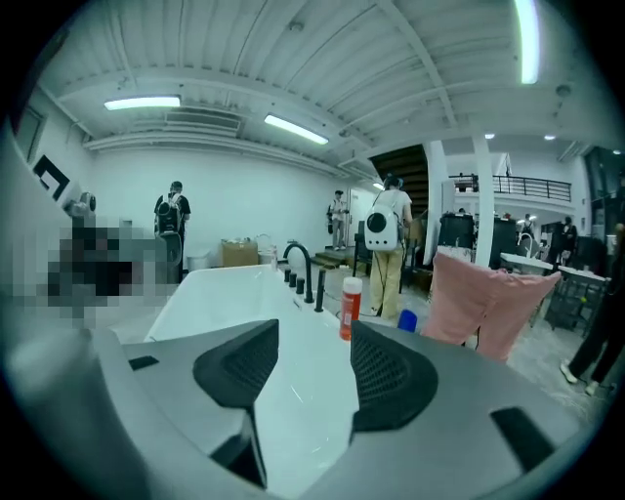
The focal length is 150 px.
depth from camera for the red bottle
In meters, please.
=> It's 0.44 meters away.
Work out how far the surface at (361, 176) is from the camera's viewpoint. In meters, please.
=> Close to 4.13 meters.
